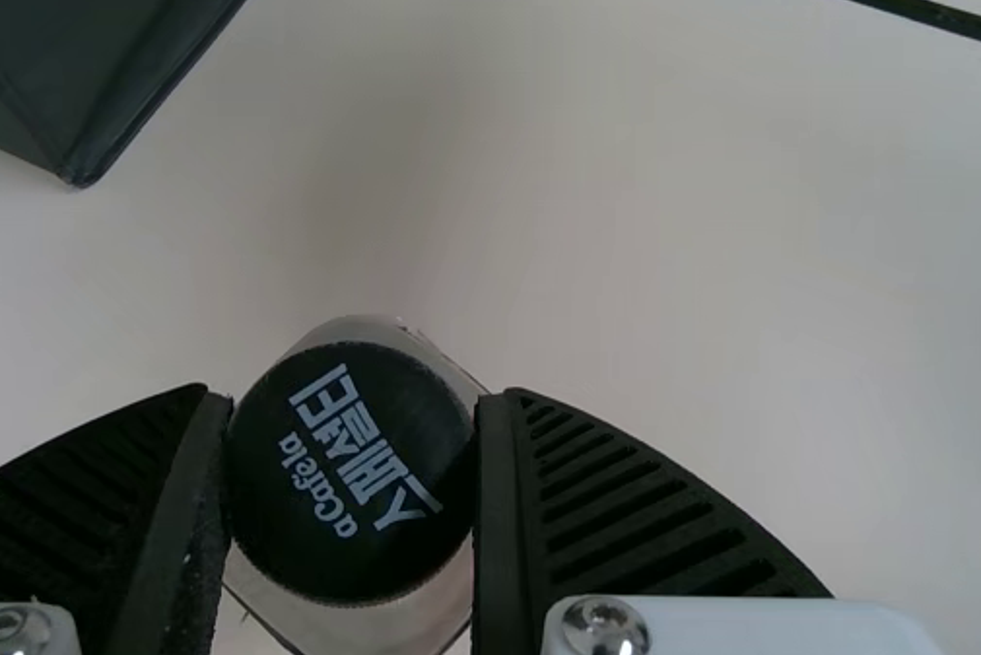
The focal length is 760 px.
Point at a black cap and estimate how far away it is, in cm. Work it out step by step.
Location: (350, 444)
Edges: (350, 343), (350, 603)
Size in the image = 603 - 343 = 260 px
True size ≈ 3.9 cm
Distance = focal length × true size / size in the image = 760 × 3.9 / 260 = 11.4 cm
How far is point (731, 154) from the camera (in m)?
0.360
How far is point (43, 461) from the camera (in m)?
0.100
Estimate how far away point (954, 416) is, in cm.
30.8
